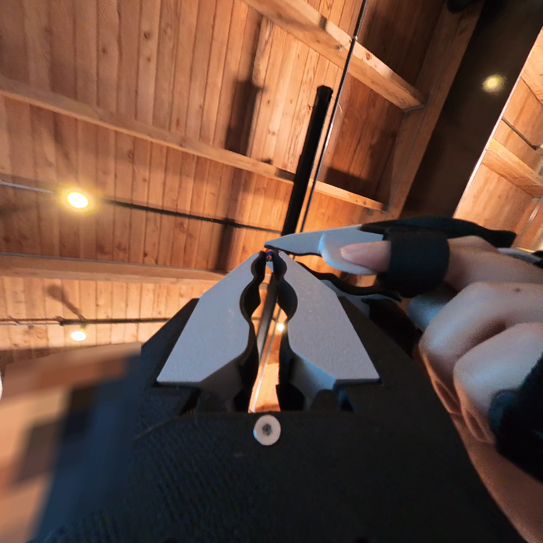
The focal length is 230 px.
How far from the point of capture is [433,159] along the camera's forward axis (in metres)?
2.628

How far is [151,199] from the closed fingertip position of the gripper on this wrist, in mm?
2410

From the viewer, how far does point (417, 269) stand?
0.314 feet

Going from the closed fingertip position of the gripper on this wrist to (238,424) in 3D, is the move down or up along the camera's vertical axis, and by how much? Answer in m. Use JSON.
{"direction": "down", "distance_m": 0.047}

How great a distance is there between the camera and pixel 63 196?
190.5 centimetres

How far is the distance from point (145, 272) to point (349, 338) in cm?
248.9

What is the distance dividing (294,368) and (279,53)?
2951 mm

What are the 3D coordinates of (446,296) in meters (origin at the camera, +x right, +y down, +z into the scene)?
(0.081, 0.012, 0.105)

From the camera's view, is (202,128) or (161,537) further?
(202,128)

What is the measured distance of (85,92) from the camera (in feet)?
5.693

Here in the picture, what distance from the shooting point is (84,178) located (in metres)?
1.919

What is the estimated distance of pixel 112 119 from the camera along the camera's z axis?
165.0 centimetres

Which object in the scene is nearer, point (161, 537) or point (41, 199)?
point (161, 537)

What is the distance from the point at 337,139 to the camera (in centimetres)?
271.7

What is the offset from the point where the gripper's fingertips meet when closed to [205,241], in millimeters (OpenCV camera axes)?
(-731, -315, 2374)

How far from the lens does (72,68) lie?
1662 millimetres

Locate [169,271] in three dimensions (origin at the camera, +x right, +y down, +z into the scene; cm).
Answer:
(-105.6, 0.4, 236.0)

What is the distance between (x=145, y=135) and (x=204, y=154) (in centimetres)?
44.6

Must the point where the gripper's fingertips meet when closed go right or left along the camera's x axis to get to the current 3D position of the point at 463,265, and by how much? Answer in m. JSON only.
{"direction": "right", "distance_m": 0.079}

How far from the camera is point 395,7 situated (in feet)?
7.975

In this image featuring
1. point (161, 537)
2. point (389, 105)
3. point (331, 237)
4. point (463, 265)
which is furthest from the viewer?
point (389, 105)

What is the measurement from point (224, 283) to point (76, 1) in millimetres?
2692

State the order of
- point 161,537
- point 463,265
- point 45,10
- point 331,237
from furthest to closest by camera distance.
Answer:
1. point 45,10
2. point 331,237
3. point 463,265
4. point 161,537

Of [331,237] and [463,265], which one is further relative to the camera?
[331,237]

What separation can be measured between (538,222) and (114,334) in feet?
26.137

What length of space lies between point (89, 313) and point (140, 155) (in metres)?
1.631

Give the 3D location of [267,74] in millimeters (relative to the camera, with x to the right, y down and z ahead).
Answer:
(-39, -1880, 2177)
